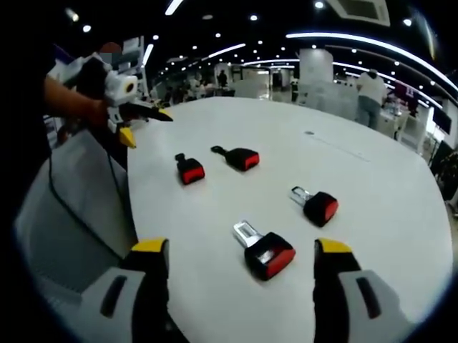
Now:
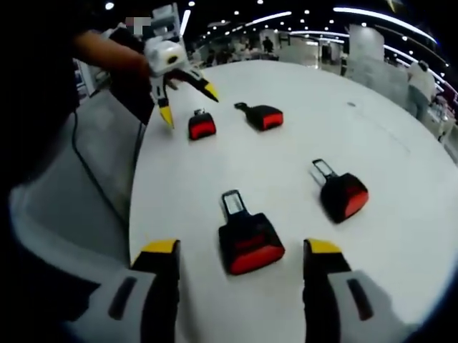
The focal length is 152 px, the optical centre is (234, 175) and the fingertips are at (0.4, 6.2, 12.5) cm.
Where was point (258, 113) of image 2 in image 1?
[238, 156]
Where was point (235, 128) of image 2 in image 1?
[219, 171]
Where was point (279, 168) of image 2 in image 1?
[267, 199]
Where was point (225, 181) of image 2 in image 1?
[227, 215]
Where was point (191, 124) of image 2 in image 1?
[181, 170]
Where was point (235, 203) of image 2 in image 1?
[247, 229]
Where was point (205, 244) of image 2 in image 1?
[232, 265]
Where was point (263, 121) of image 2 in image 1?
[245, 163]
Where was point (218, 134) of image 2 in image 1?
[206, 177]
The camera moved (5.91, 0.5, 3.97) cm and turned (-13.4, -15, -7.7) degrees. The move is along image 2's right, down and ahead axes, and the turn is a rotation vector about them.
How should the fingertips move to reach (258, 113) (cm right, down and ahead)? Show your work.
In image 1: (238, 156)
Lens distortion: small
Corrected for the turn = (238, 156) rotated by (13.4, 15, 7.7) degrees = (286, 120)
Shift in x = 286 - 258 = 28 px
Pixels from centre = 286 - 234 = 52 px
Depth = (focal length * move right - pixels from centre * move ahead) / shift = (152 * 5.91 - 52 * 3.97) / 28 = (898.32 - 206.44) / 28 = 691.88 / 28 = 24.7 cm
Right of the camera: about 4.3 cm
Down from the camera: about -10.8 cm
From the fingertips = (right, down, depth) - fingertips = (4.3, -10.8, 24.7) - (0.4, 6.2, 12.5) = (3.9, -17.0, 12.2) cm
Between the fingers? no
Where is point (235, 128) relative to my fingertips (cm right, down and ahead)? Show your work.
In image 1: (219, 171)
Lens distortion: small
Corrected for the turn = (219, 171) rotated by (13.4, 15, 7.7) degrees = (263, 135)
Shift in x = 263 - 235 = 28 px
Pixels from centre = 263 - 234 = 29 px
Depth = (focal length * move right - pixels from centre * move ahead) / shift = (152 * 5.91 - 29 * 3.97) / 28 = (898.32 - 115.13) / 28 = 783.19 / 28 = 28.0 cm
Right of the camera: about 0.3 cm
Down from the camera: about -8.8 cm
From the fingertips = (right, down, depth) - fingertips = (0.3, -8.8, 28.0) - (0.4, 6.2, 12.5) = (-0.1, -15.0, 15.5) cm
Between the fingers? no
